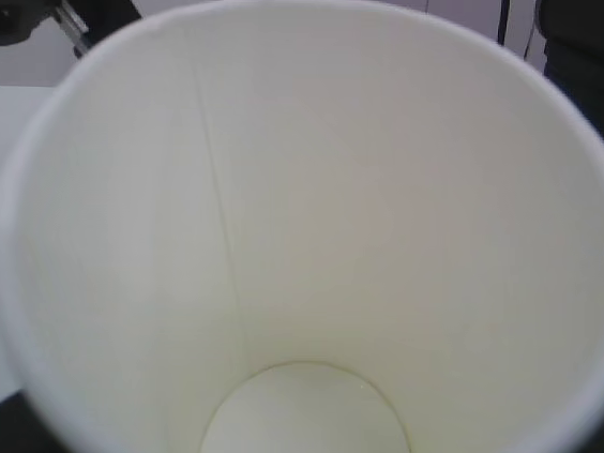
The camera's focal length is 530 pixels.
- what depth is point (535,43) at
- 154.1 centimetres
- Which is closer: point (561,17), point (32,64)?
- Point (561,17)
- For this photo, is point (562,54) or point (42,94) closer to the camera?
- Point (562,54)
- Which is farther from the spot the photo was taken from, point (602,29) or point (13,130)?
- Point (13,130)
